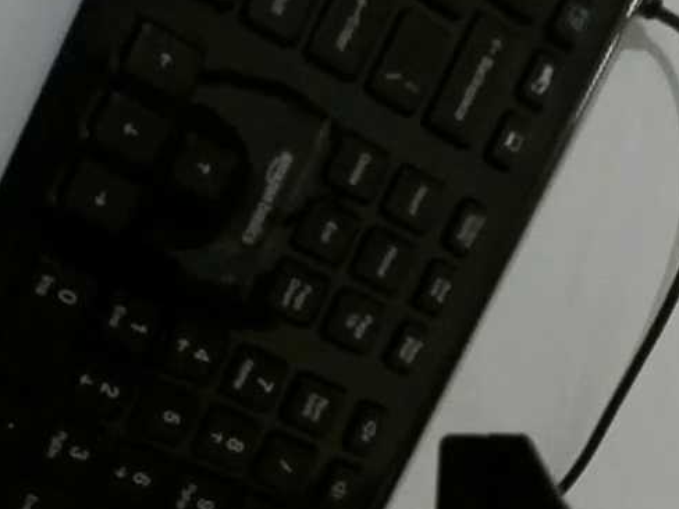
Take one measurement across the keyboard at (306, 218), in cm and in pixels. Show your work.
True size ≈ 13.6 cm
Opposite edges: (41, 96), (486, 302)
Apparent size = √((486 - 41)² + (302 - 96)²) = 490 px
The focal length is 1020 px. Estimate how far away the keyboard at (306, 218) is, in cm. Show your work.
Distance from the camera = focal length · true size / apparent size = 1020 · 13.6 / 490 = 28.3 cm
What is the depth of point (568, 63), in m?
0.289
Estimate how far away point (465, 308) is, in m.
0.297
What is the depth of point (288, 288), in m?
0.280
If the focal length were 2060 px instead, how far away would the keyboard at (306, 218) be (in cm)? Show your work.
Distance from the camera = focal length · true size / apparent size = 2060 · 13.6 / 490 = 57.2 cm
